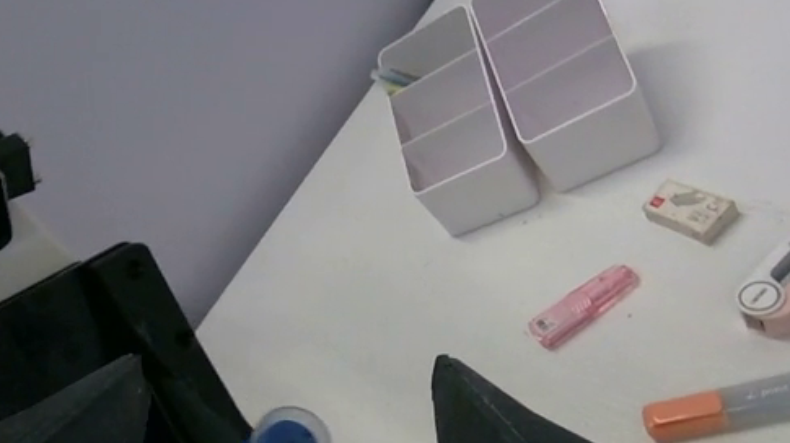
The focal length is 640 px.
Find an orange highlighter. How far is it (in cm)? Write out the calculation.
Position in the image: (781, 398)
Opposite edges: (729, 386), (737, 429)
Span in the image = sqrt((737 - 729)**2 + (429 - 386)**2) = 44 px
Real span ~ 2.5 cm
Depth = focal length * real span / span in the image = 640 * 2.5 / 44 = 36.4 cm
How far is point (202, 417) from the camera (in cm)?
22.2
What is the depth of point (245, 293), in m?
0.801
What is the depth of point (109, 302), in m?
0.231
